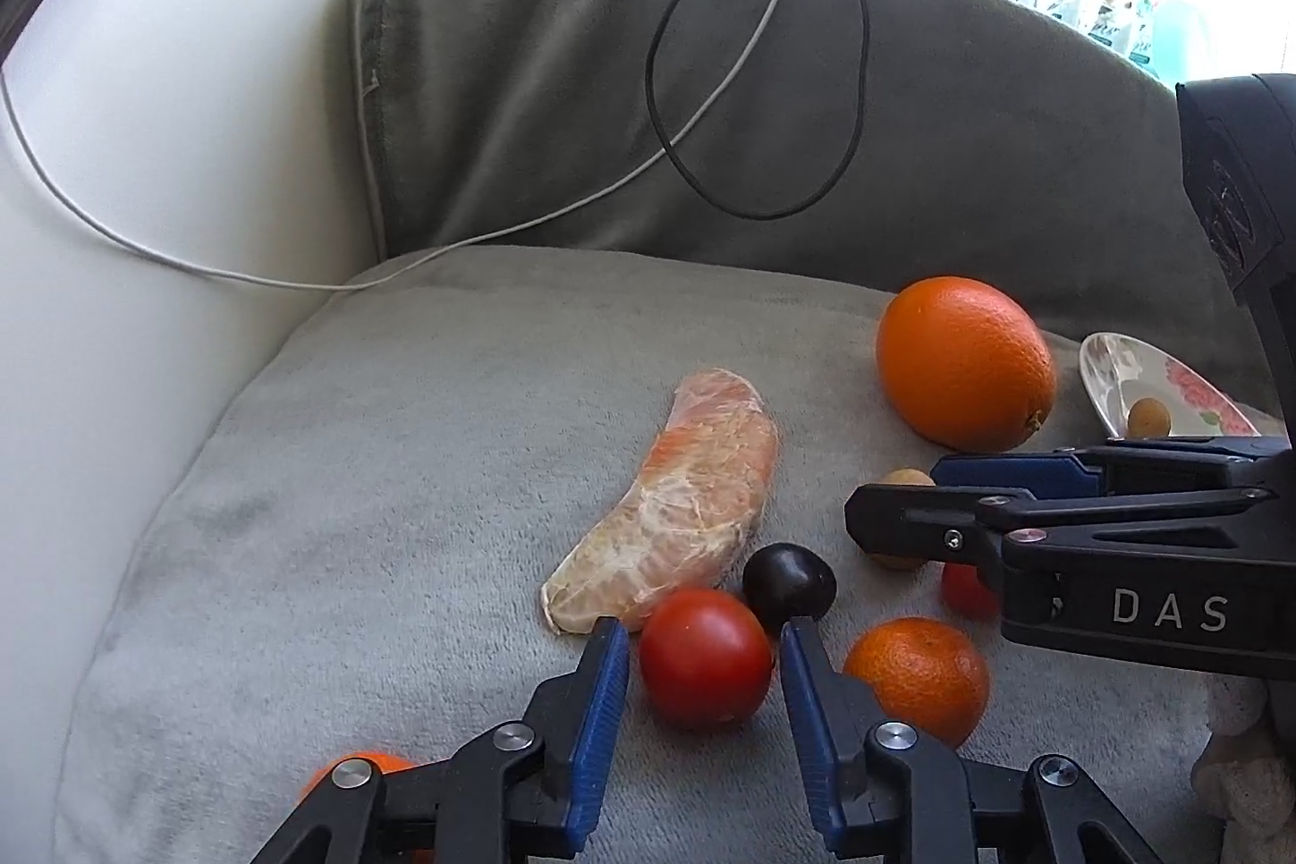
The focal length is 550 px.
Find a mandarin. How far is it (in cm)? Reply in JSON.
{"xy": [917, 679], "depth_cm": 10.9}
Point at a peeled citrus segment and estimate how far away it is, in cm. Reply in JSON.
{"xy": [673, 504], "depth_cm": 14.1}
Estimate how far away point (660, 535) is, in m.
0.14
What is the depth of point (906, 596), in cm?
15.3
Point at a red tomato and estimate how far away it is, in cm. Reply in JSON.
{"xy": [705, 658], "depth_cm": 10.7}
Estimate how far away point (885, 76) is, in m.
0.21
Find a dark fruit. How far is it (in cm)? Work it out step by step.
Position in the image: (791, 580)
Opposite edges: (761, 548), (811, 617)
Apparent size = √((811 - 761)² + (617 - 548)²) = 85 px
Real size ≈ 2.2 cm
Distance from the camera = focal length · real size / apparent size = 550 · 2.2 / 85 = 14.2 cm
